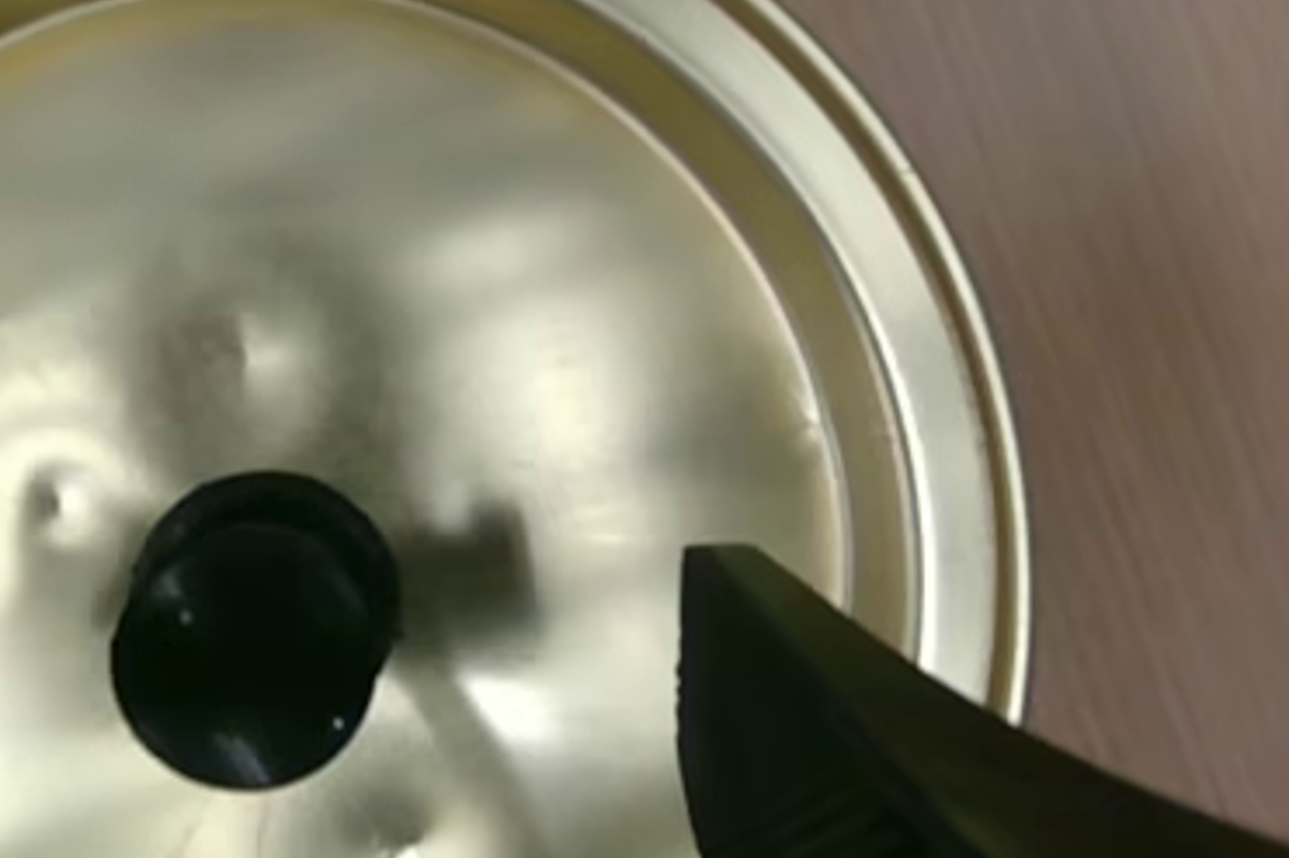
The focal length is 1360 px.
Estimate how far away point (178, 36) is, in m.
0.154
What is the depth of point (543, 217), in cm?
15.4
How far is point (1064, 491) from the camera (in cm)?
22.1
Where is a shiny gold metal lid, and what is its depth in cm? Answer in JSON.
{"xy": [352, 224], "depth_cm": 15.2}
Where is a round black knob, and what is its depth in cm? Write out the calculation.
Pixel: (255, 630)
Opposite edges: (128, 575), (377, 684)
Span in pixels = √((377 - 128)² + (684 - 575)²) = 272 px
Real span ≈ 2.5 cm
Distance = focal length · real span / span in pixels = 1360 · 2.5 / 272 = 12.5 cm
